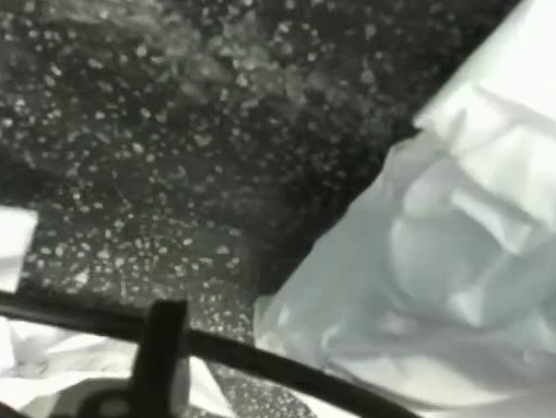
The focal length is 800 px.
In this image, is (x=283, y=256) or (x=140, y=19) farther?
(x=283, y=256)

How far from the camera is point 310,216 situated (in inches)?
7.47

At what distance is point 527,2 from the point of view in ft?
0.470

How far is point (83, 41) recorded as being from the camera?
0.159 m

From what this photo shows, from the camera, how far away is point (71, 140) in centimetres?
17.8

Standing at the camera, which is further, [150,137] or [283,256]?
[283,256]

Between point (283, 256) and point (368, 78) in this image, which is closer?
point (368, 78)

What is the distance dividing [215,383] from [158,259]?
0.058 meters

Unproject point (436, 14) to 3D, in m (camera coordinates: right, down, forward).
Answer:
(0.029, -0.036, 0.150)

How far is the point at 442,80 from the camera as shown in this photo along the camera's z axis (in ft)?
0.525

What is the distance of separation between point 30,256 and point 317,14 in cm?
10.4

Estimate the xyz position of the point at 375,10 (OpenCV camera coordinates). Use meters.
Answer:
(0.018, -0.037, 0.150)

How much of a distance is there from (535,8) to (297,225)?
76 millimetres

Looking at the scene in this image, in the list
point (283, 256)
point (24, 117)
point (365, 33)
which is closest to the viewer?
point (365, 33)

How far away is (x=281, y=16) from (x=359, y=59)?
1.8 centimetres

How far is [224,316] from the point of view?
0.220m

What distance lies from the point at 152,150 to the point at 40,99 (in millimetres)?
26

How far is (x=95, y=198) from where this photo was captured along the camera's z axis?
191mm

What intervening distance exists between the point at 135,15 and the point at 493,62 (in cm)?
6.8

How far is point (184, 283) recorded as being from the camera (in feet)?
0.693

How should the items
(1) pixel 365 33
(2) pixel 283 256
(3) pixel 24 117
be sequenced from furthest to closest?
(2) pixel 283 256 > (3) pixel 24 117 > (1) pixel 365 33

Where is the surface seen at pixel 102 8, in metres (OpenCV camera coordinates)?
(-0.034, -0.039, 0.153)

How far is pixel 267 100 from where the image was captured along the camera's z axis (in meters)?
0.167
